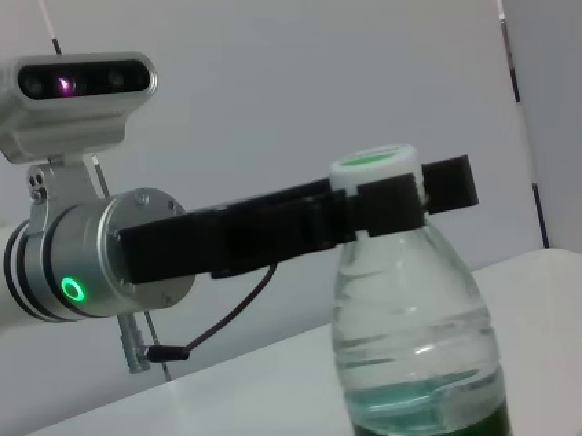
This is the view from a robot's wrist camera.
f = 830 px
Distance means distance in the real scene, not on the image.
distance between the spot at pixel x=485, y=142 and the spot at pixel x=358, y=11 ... 7.0 in.
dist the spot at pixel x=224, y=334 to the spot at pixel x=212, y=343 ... 0.6 in.
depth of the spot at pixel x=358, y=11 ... 30.5 in.
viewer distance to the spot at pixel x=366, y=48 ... 30.9 in.
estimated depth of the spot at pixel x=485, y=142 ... 32.6 in.
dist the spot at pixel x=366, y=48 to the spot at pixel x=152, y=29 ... 7.8 in.
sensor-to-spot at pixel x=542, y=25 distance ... 29.7 in.
